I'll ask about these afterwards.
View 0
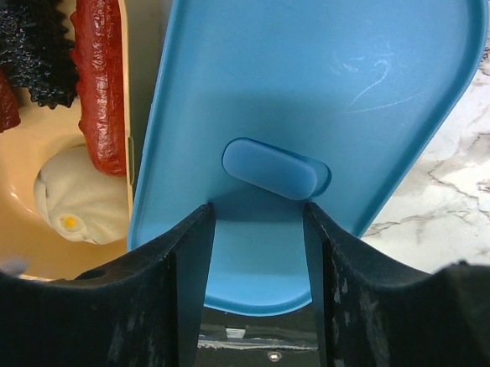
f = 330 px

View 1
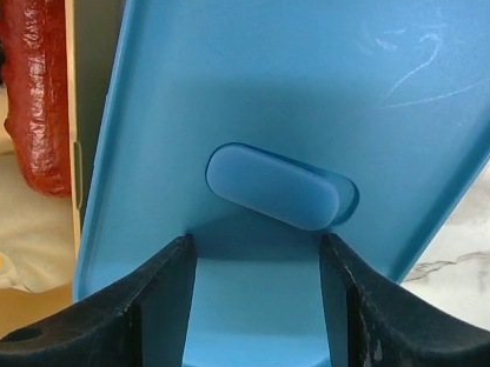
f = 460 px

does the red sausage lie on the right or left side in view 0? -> Left
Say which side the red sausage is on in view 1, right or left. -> Left
